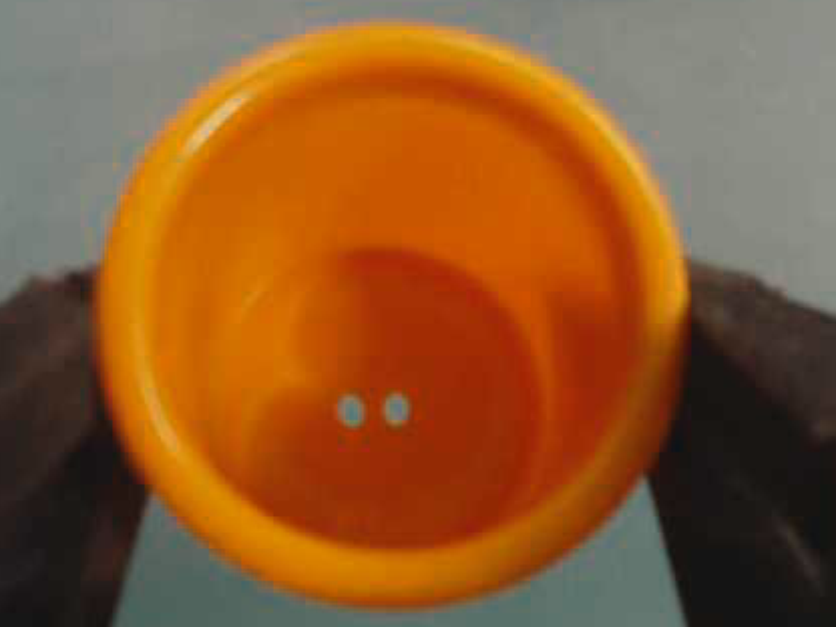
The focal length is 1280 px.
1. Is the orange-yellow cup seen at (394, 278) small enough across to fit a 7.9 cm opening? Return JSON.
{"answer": true}
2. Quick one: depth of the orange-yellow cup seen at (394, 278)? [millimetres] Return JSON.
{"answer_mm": 156}
